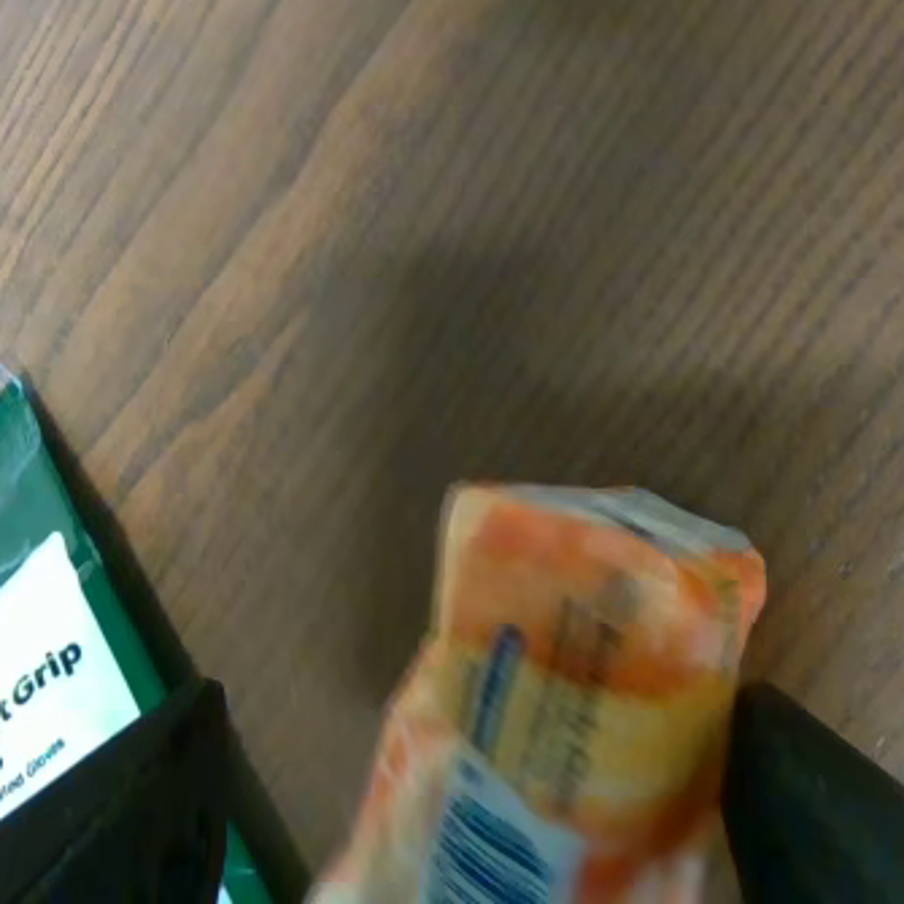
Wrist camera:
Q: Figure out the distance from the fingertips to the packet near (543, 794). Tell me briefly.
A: The distance from the fingertips to the packet near (543, 794) is 1.7 centimeters.
